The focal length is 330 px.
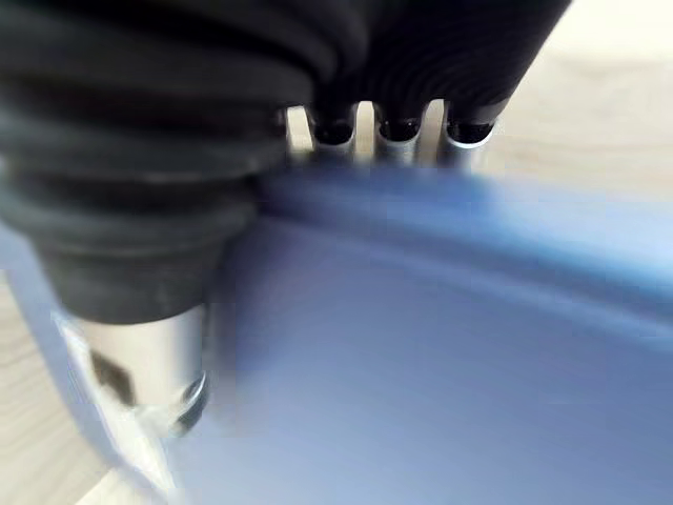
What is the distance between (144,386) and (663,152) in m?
0.208

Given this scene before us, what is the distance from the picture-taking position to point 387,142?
0.106m

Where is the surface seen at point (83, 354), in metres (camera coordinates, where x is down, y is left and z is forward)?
(0.037, 0.102, 0.142)

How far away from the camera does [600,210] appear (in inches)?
2.55

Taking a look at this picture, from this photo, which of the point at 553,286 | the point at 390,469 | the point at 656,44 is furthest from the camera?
the point at 656,44

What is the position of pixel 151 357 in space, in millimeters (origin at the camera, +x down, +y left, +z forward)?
(20, 37, 73)

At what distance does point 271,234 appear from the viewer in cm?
7.7

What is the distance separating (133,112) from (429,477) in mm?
117

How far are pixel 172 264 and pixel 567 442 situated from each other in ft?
0.335

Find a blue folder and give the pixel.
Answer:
(442, 359)

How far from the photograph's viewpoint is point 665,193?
13.7 centimetres

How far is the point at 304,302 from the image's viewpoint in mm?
84

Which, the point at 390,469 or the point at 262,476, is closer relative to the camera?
the point at 390,469

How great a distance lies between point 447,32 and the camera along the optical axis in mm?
62

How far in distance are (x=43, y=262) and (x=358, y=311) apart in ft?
0.220

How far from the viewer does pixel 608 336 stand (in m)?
0.059

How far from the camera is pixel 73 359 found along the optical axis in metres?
0.152

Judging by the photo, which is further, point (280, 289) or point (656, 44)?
point (656, 44)
